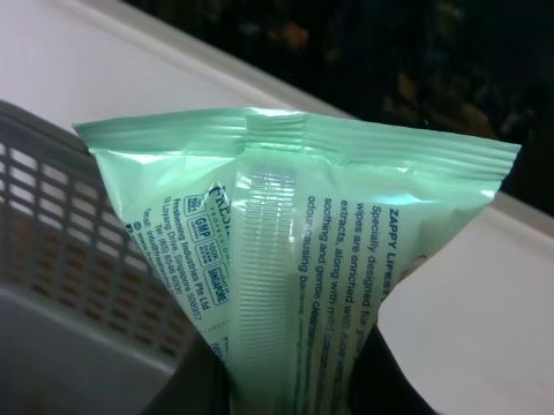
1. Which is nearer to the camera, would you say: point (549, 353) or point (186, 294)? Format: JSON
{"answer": "point (186, 294)"}
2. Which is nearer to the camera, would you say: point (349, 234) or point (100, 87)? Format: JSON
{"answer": "point (349, 234)"}
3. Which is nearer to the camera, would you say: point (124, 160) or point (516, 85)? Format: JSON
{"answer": "point (124, 160)"}
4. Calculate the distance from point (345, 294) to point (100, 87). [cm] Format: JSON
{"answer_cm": 52.7}
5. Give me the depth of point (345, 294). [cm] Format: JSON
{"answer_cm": 6.8}
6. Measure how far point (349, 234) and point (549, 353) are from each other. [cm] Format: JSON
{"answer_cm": 54.6}
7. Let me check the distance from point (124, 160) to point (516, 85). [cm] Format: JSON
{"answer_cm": 52.1}
